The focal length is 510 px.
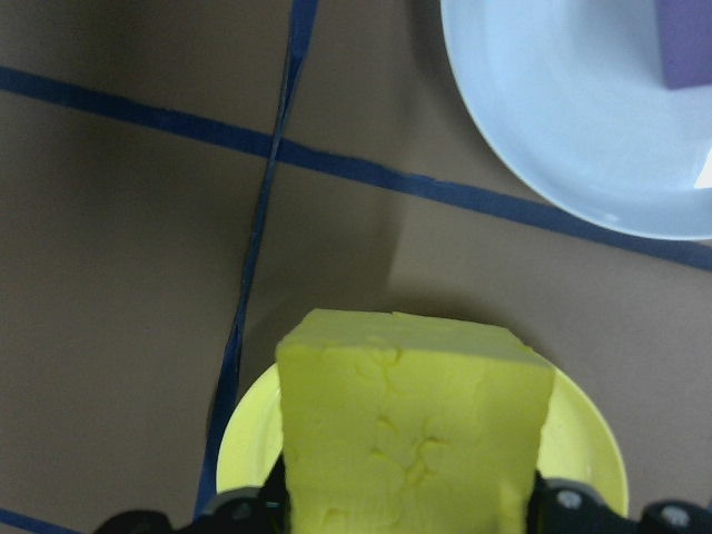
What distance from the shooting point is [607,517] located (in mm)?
109

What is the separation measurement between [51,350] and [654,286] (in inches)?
11.49

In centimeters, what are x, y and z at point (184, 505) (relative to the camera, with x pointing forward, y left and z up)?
(27.9, 9.6, -13.0)

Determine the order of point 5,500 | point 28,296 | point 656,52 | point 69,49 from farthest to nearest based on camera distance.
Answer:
point 5,500 → point 28,296 → point 69,49 → point 656,52

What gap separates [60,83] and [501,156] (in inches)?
7.61

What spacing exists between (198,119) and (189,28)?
3.7cm

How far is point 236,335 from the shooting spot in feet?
0.82

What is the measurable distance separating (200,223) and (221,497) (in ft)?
0.48

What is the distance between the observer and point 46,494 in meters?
0.29

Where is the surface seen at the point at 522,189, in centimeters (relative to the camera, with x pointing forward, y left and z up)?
(22.1, -6.9, 3.3)

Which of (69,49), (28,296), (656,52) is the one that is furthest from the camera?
(28,296)

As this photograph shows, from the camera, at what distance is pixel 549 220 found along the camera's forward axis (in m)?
0.22

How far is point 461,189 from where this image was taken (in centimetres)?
22.2

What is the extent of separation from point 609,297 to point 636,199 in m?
0.05

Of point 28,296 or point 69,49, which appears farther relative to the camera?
point 28,296

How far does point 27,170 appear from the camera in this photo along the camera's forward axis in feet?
0.79

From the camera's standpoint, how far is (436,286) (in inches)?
9.24

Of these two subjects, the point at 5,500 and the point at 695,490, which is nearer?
the point at 695,490

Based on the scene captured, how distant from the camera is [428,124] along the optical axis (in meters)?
0.22

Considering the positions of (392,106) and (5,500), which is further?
(5,500)

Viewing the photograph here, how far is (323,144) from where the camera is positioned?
0.733 ft

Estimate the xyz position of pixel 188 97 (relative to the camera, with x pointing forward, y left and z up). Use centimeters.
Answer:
(22.3, 7.5, 7.3)

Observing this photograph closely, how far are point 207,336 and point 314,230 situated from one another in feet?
0.25
